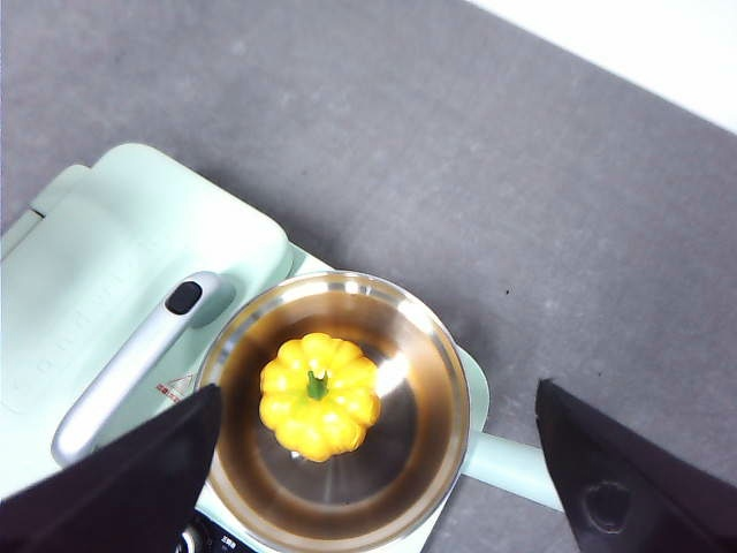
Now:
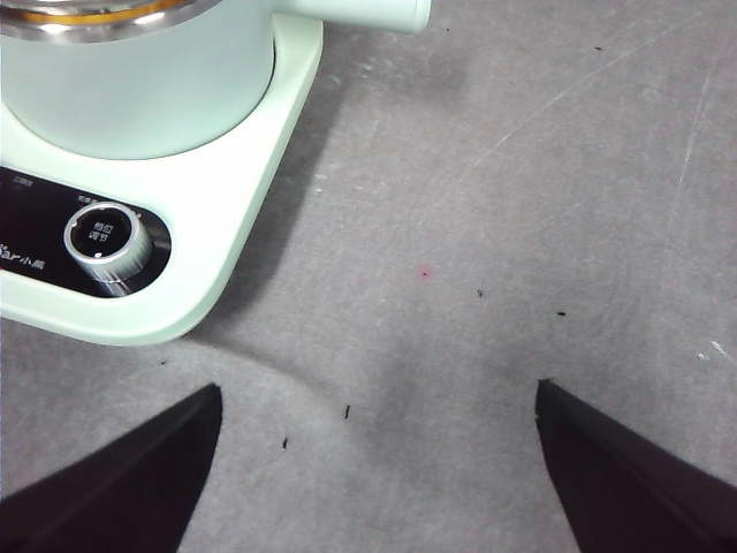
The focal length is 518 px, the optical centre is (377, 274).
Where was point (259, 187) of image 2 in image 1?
out of view
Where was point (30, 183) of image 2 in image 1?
[233, 546]
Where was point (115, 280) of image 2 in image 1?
out of view
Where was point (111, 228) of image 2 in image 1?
out of view
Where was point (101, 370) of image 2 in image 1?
out of view
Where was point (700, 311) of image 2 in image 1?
out of view
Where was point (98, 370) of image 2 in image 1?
out of view
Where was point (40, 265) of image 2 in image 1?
out of view
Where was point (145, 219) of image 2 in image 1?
out of view
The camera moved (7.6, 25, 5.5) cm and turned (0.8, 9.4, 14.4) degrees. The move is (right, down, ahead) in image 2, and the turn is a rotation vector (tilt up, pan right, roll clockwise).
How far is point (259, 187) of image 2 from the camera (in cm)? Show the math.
In image 1: out of view, so can't triangulate
Depth ~ 28.4 cm
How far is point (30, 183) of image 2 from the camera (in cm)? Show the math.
In image 1: (233, 546)
Lens distortion: small
Without the rotation = (233, 546) rotated by (-0.8, -9.4, -14.4) degrees = (215, 609)
Parallax in y = 609 - 183 = 426 px
Pixels from centre = 609 - 274 = 335 px
Depth = (focal length * move down - pixels from centre * move ahead) / parallax = (518 * 25 - 335 * 5.5) / 426 = (12950 - 1842.5) / 426 = 11107.5 / 426 = 26.1 cm
